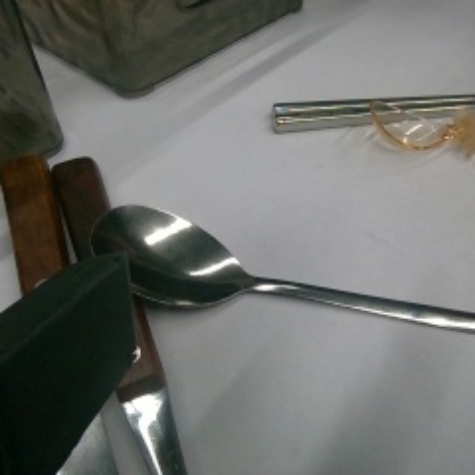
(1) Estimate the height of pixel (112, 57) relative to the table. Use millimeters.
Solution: 20 millimeters
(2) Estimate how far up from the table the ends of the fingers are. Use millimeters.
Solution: 39 millimeters
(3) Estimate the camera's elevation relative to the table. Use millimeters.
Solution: 132 millimeters
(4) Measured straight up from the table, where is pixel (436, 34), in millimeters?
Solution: 0 millimeters
